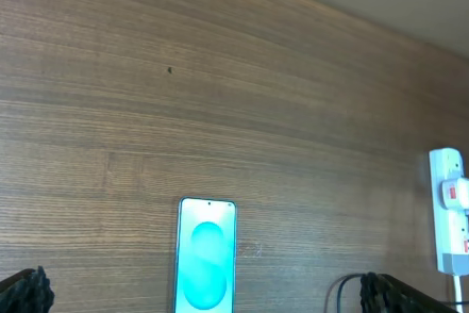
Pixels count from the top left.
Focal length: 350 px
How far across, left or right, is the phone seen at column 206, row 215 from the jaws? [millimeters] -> left by 5
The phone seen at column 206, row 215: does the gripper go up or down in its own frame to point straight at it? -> down
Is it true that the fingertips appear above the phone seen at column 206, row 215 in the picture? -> no
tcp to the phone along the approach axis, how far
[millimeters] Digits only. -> 254
